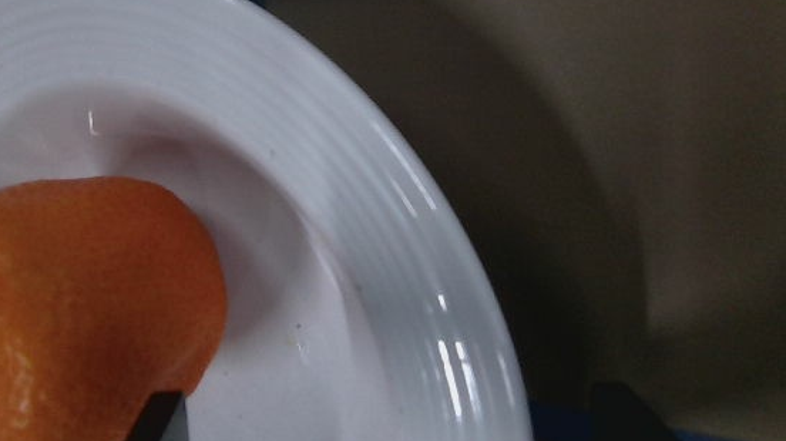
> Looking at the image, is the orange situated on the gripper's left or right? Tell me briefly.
Should be left.
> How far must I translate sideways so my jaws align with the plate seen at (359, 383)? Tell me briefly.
0.6 centimeters left, more or less.
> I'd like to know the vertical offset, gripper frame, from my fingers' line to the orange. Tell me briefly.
3.1 centimeters up in the tool frame.
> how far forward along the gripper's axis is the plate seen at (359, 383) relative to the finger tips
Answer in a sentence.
The plate seen at (359, 383) is 0.7 centimeters ahead.
